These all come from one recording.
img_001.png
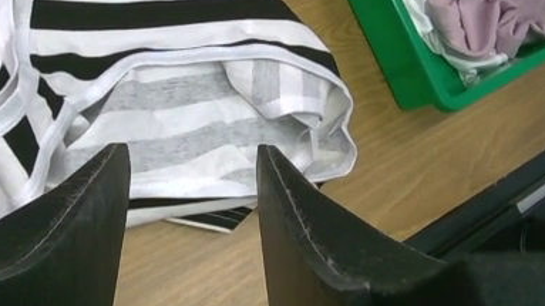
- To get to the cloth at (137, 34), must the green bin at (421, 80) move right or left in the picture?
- Left
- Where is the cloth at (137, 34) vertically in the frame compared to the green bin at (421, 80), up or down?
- Up
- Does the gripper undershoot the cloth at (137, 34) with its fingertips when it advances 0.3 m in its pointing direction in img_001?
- No
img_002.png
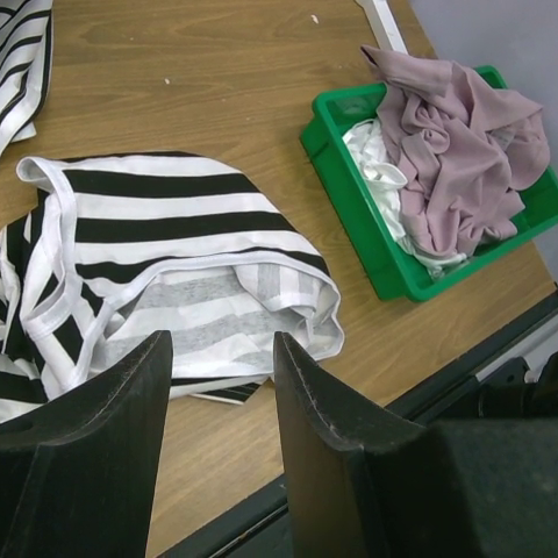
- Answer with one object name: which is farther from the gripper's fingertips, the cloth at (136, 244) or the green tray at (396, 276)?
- The green tray
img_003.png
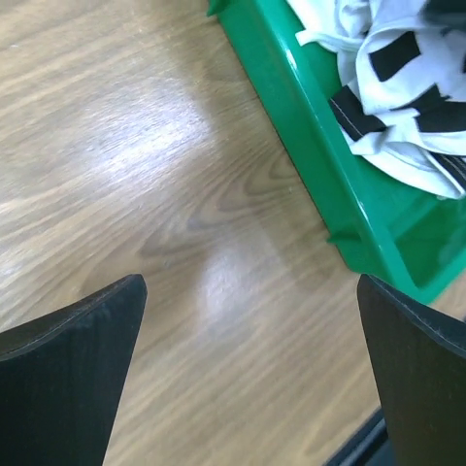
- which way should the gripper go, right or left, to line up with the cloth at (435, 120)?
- Right
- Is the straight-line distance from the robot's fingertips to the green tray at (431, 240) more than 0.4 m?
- No
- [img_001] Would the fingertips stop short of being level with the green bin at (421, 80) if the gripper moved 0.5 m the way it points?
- No
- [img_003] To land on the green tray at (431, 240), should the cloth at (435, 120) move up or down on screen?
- Down
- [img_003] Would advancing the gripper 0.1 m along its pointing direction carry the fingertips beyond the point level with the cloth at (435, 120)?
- No
